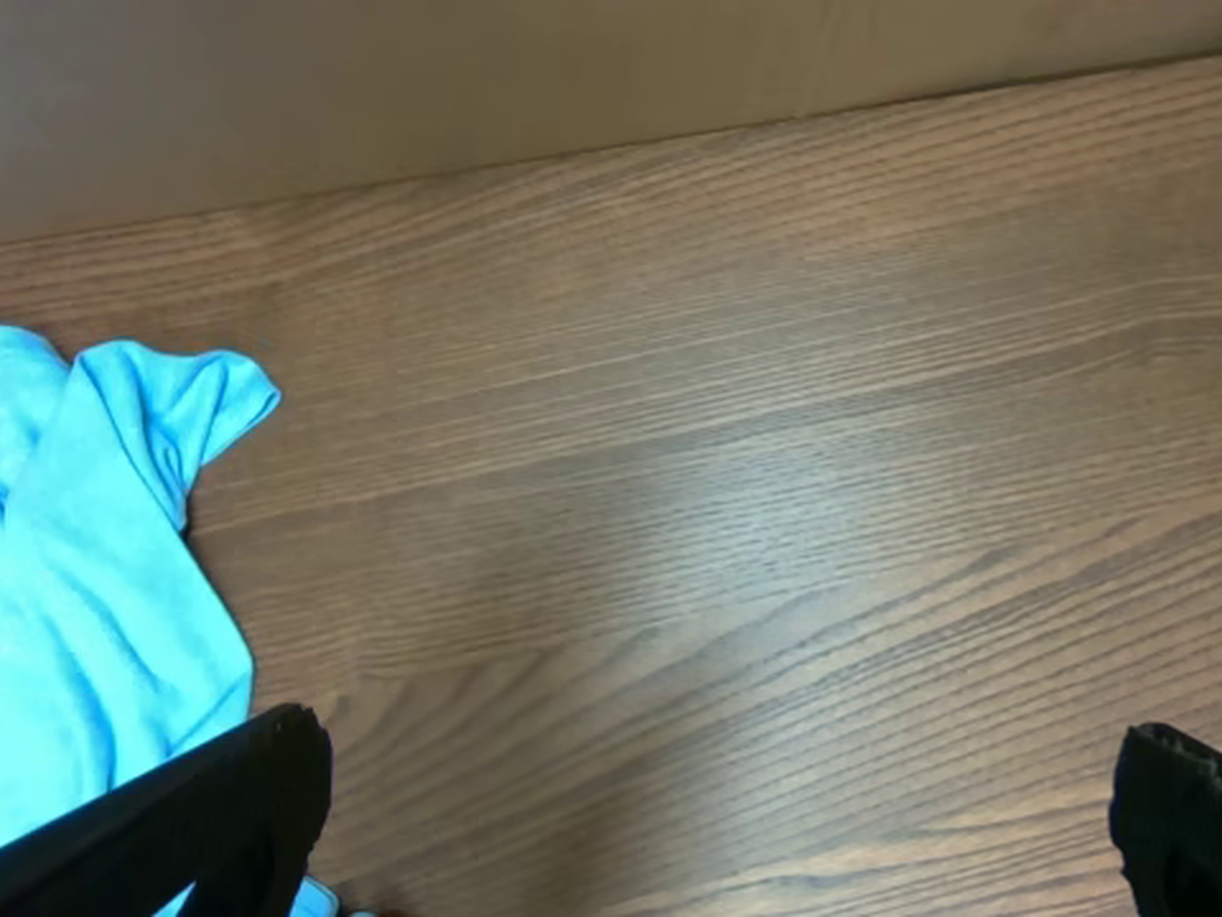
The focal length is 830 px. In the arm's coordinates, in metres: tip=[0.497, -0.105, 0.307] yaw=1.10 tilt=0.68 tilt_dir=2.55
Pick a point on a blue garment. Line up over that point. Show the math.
Blue garment: pixel (80, 666)
Where the gripper would land: (658, 671)
Offset right in the image ≈ -0.255 m
Offset up in the image ≈ 0.000 m
Image right, in the arm's axes = (cos(yaw), sin(yaw)) = (cos(1.10), sin(1.10)) = (0.454, 0.891)
Image up, in the arm's axes = (-sin(yaw), cos(yaw)) = (-0.891, 0.454)
Move = offset right × image right + offset up × image up = -0.255 × (0.454, 0.891) + 0.000 × (-0.891, 0.454) = (-0.116, -0.227) m
Target = tip + move = (0.497, -0.105) + (-0.116, -0.227) = (0.381, -0.332) m
Distance to move = √((-0.116)² + (-0.227)²) = 0.255 m
Lined up before the move (within 0.02 m)? 0.255 ≥ 0.02, so no
